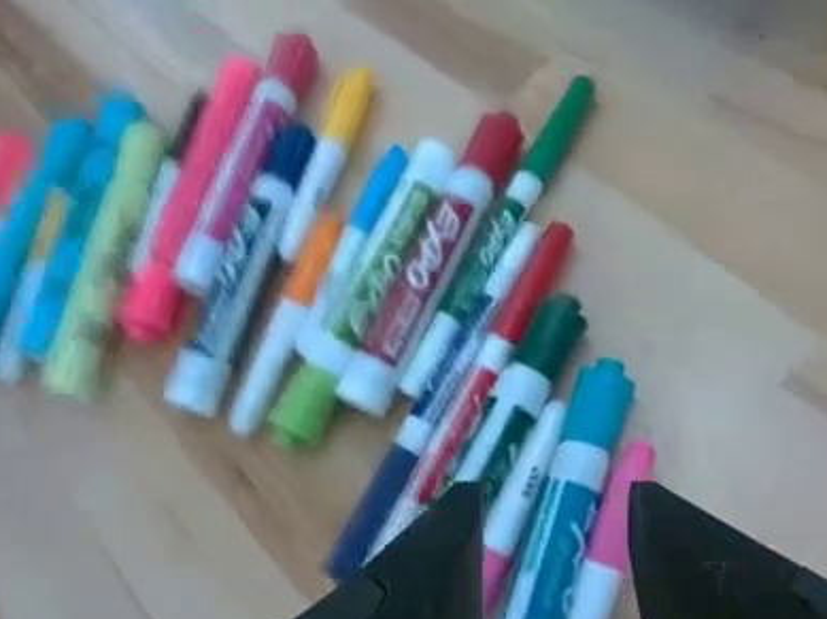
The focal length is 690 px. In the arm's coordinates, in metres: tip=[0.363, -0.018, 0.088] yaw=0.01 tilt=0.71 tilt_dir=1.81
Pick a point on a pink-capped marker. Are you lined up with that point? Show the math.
Pink-capped marker: pixel (602, 573)
Spot straight below the gripper: (591, 557)
Gap right in the image ≈ 0.002 m
Gap up in the image ≈ -0.005 m
Image right, in the arm's axes = (cos(yaw), sin(yaw)) = (cos(0.01), sin(0.01)) = (1.000, 0.010)
Image up, in the arm's axes = (-sin(yaw), cos(yaw)) = (-0.010, 1.000)
Move = gap right × image right + gap up × image up = 0.002 × (1.000, 0.010) + (-0.005) × (-0.010, 1.000) = (0.002, -0.005) m
Target = tip + move = (0.363, -0.018) + (0.002, -0.005) = (0.365, -0.023) m
Length of the move = √(0.002² + (-0.005)²) = 0.005 m
Lined up (within 0.02 m)? 0.005 < 0.02, so yes
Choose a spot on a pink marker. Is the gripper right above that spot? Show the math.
Pink marker: pixel (290, 67)
Spot straight below the gripper: (591, 557)
Gap right in the image ≈ -0.114 m
Gap up in the image ≈ 0.199 m
Image right, in the arm's axes = (cos(yaw), sin(yaw)) = (cos(0.01), sin(0.01)) = (1.000, 0.010)
Image up, in the arm's axes = (-sin(yaw), cos(yaw)) = (-0.010, 1.000)
Move = gap right × image right + gap up × image up = -0.114 × (1.000, 0.010) + 0.199 × (-0.010, 1.000) = (-0.116, 0.198) m
Target = tip + move = (0.363, -0.018) + (-0.116, 0.198) = (0.247, 0.180) m
Length of the move = √((-0.116)² + 0.198²) = 0.229 m
Lined up (within 0.02 m)? 0.229 ≥ 0.02, so no
